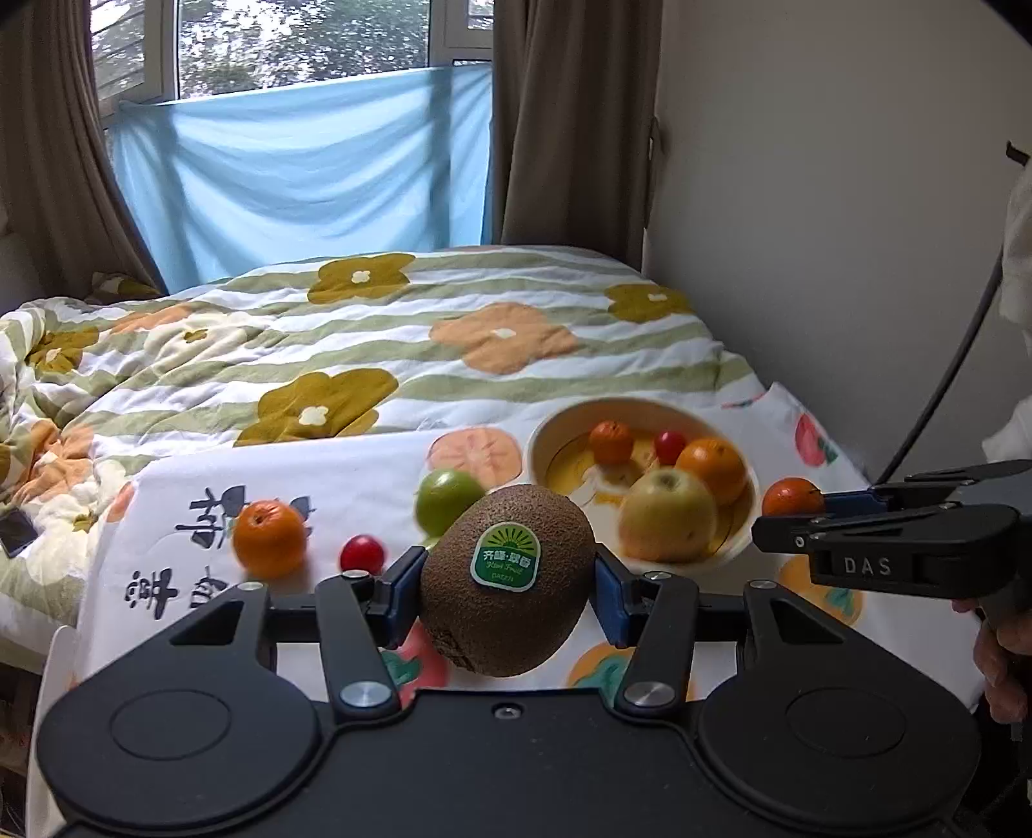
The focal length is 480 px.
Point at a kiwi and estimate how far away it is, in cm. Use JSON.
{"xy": [489, 626], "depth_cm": 11.7}
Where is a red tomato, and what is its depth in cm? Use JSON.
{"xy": [363, 554], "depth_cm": 31.5}
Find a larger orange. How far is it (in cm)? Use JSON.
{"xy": [270, 536], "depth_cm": 29.9}
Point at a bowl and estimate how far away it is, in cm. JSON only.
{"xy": [560, 463], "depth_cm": 41.2}
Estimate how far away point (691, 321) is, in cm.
98.7
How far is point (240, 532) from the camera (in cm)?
29.7
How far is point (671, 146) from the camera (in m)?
1.19
